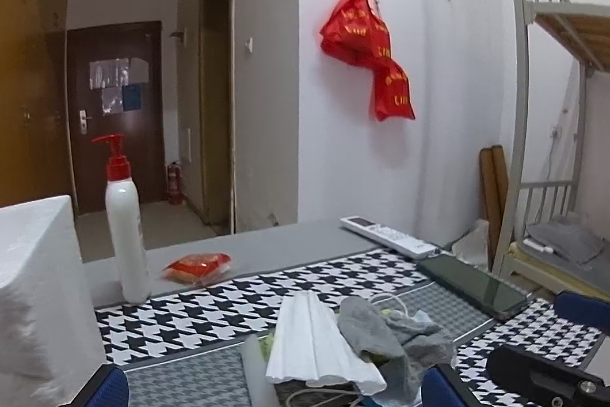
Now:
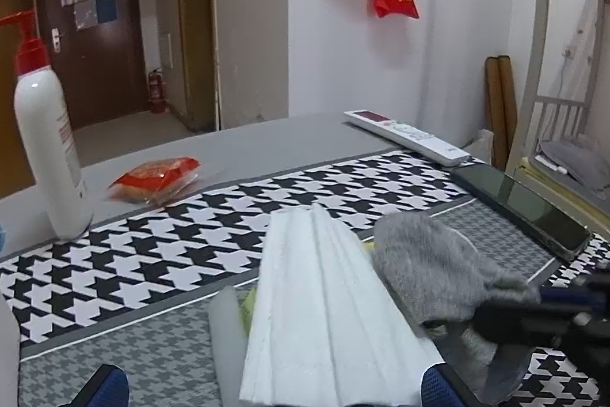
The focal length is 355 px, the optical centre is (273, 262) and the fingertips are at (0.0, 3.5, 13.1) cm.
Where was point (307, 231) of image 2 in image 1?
[304, 307]
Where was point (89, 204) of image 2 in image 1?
[150, 281]
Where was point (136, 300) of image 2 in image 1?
[191, 344]
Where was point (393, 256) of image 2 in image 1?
[345, 324]
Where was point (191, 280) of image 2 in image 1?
[229, 334]
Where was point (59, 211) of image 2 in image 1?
[134, 283]
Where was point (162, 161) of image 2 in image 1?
[203, 254]
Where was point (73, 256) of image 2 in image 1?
[140, 315]
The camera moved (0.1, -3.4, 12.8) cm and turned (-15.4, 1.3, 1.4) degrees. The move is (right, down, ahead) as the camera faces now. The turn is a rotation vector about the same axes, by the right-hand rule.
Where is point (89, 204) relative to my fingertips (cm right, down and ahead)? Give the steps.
In image 1: (150, 281)
Lens distortion: too large to triangulate
Depth ≈ 28.9 cm
Right of the camera ≈ -16.8 cm
Down from the camera ≈ -5.3 cm
Offset = (right, down, depth) - fingertips = (-16.8, -5.3, 28.9) - (0.0, 3.5, 13.1) = (-16.8, -8.8, 15.8) cm
Between the fingers? no
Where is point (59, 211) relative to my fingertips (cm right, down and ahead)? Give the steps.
In image 1: (134, 283)
Lens distortion: too large to triangulate
Depth ≈ 25.2 cm
Right of the camera ≈ -17.7 cm
Down from the camera ≈ -4.2 cm
Offset = (right, down, depth) - fingertips = (-17.7, -4.2, 25.2) - (0.0, 3.5, 13.1) = (-17.7, -7.7, 12.1) cm
Between the fingers? no
